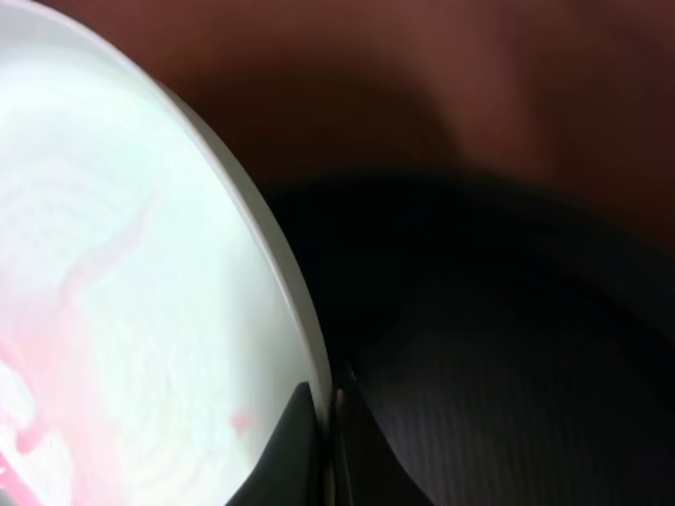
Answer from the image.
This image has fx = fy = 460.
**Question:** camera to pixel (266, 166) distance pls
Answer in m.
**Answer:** 0.225 m

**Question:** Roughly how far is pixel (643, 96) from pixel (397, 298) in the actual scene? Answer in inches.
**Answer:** 5.9 in

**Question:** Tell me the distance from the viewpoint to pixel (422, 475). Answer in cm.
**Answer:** 19.6 cm

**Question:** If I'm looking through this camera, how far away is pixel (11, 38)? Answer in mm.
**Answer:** 114 mm

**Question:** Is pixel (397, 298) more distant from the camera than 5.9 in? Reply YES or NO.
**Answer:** YES

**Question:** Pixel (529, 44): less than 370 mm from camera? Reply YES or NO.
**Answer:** YES

